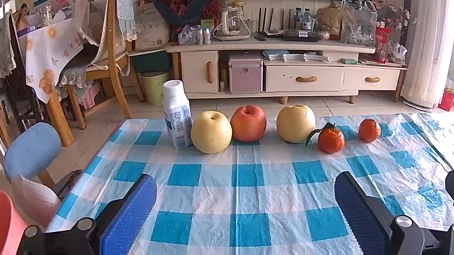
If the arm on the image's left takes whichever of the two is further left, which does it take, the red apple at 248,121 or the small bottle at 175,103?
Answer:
the small bottle
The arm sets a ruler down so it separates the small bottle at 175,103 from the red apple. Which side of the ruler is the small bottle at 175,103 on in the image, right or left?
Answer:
left
